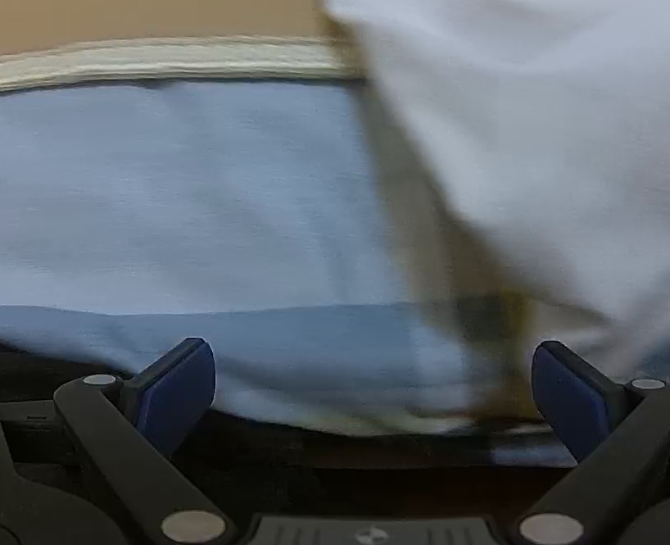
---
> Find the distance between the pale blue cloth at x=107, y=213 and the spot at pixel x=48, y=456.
~4.7 inches
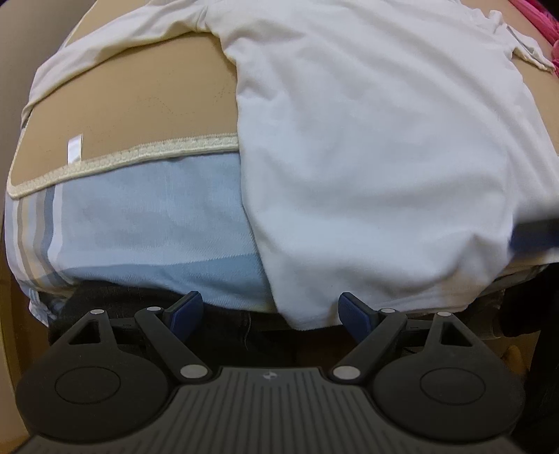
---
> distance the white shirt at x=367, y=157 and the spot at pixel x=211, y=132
~4.7 inches
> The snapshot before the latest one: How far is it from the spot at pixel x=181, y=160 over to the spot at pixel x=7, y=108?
Straight line: 3.1 inches.
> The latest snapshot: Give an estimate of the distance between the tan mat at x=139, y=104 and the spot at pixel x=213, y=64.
Just about 3.2 inches.
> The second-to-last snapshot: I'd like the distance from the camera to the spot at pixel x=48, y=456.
I'd say 3.5 inches.
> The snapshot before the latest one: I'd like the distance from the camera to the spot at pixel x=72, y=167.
The depth is 7.8 inches.
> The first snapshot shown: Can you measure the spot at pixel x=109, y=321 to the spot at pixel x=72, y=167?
roughly 2.2 inches
